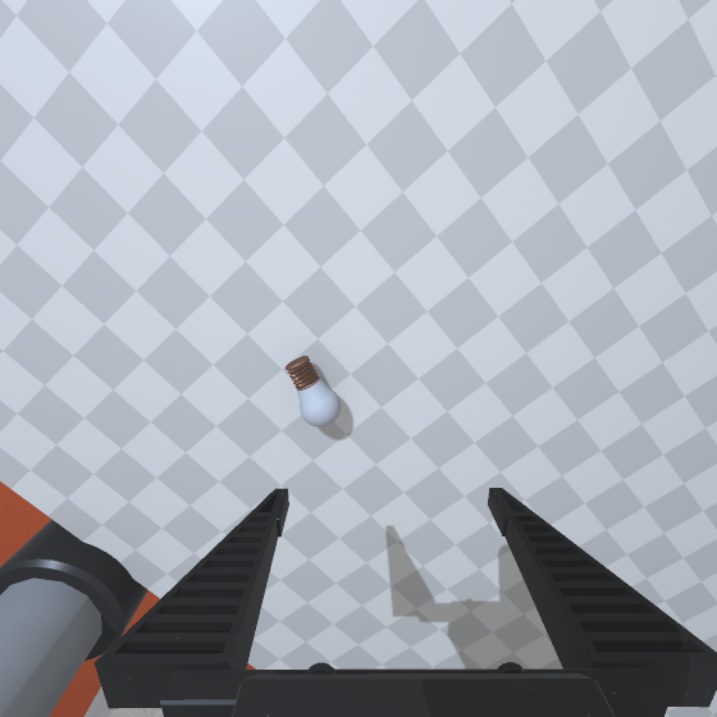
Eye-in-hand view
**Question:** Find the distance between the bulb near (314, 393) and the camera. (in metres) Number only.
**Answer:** 0.200

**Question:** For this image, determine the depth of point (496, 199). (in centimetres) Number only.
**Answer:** 18.8

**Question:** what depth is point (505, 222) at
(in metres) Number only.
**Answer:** 0.192

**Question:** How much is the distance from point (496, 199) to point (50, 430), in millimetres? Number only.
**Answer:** 281

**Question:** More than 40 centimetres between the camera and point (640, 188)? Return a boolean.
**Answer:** false

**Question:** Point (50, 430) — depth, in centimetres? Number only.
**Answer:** 22.8

